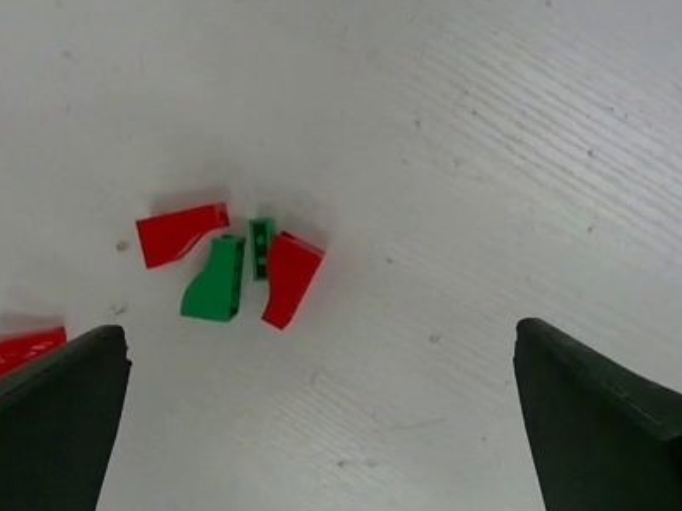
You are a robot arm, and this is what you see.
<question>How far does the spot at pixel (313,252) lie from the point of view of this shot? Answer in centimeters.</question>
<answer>25.0cm</answer>
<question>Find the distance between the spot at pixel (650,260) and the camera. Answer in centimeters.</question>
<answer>24.9cm</answer>
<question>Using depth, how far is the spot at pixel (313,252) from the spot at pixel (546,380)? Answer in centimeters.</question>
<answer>13.5cm</answer>
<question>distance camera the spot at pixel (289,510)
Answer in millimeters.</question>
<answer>276mm</answer>
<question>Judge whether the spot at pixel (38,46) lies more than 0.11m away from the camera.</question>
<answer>yes</answer>
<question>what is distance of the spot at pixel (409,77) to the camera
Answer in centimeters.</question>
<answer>25.1cm</answer>
